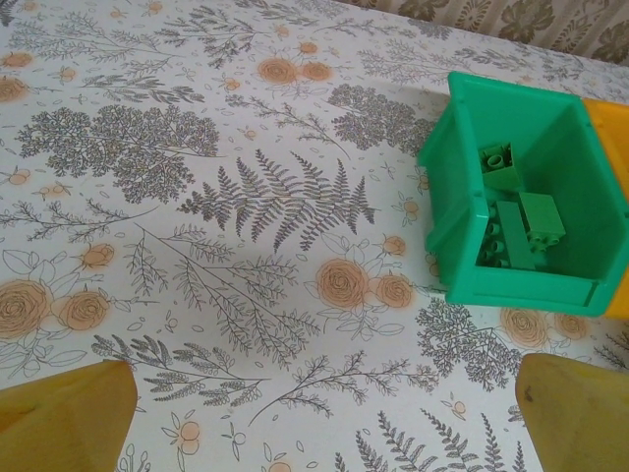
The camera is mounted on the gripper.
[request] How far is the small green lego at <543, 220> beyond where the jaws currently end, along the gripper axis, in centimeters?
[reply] Around 21 cm.
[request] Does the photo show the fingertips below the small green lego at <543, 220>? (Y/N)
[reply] Y.
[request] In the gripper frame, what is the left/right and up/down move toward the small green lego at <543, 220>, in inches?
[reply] 7 in to the right; 2 in down.
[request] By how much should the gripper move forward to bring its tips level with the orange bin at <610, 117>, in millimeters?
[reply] Around 275 mm.
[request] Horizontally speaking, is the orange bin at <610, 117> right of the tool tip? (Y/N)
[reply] Y.
